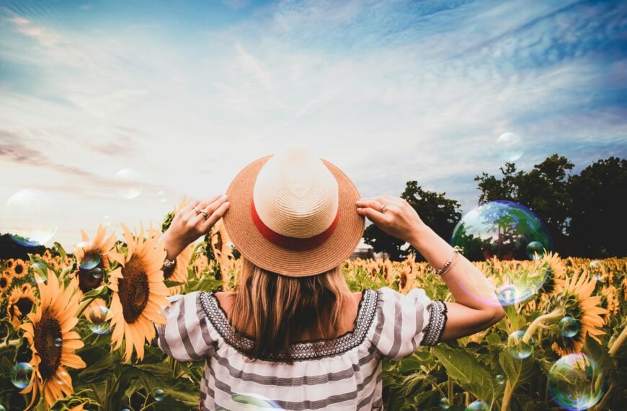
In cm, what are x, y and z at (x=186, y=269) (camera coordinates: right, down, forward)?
(-71, 35, 221)

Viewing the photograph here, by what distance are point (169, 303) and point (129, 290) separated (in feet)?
0.55

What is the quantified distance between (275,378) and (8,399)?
1176mm

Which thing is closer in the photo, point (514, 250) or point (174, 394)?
point (174, 394)

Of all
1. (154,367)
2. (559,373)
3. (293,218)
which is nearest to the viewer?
(293,218)

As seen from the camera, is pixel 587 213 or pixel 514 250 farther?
pixel 587 213

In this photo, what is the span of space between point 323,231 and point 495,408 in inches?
58.3

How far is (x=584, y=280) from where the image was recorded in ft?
7.67

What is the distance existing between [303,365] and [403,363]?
1.25 metres

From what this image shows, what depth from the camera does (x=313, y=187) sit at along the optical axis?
1469mm

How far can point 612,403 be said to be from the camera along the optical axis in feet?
7.61

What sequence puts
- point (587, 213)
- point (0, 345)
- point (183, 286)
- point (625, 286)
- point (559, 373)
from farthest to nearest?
point (587, 213), point (625, 286), point (183, 286), point (559, 373), point (0, 345)

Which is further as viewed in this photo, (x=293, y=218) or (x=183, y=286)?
(x=183, y=286)

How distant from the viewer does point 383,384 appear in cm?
257

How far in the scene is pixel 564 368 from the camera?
85.4 inches

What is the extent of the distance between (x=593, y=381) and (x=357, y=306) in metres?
1.43

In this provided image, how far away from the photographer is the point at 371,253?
54.4ft

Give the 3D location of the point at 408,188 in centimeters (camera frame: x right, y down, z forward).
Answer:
(1272, -227, 5331)

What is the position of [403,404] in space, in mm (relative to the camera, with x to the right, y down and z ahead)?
(542, 1199, 2398)

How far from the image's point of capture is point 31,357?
1255 millimetres

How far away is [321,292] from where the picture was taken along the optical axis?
1.64 m

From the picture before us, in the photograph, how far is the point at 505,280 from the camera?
9.78 ft

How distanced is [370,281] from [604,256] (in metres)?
33.9
